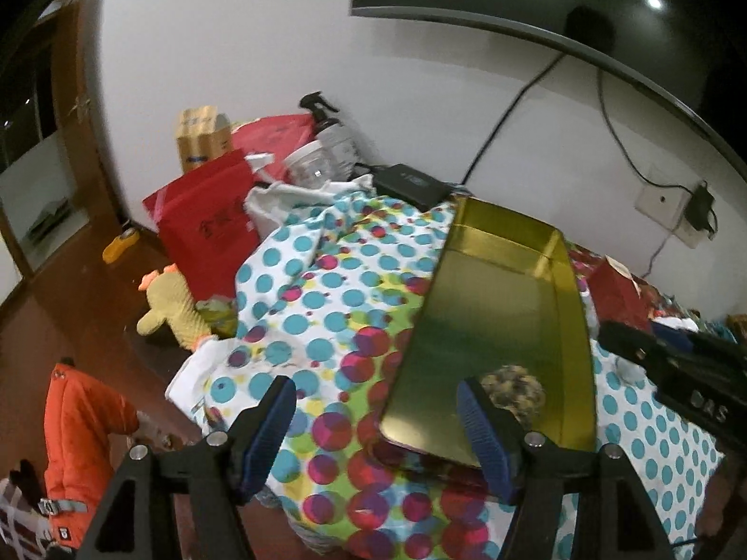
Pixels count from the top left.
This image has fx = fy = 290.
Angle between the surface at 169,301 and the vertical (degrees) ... 71
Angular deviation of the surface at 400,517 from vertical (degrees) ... 90
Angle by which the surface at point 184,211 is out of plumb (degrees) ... 16
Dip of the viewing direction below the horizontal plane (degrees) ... 42
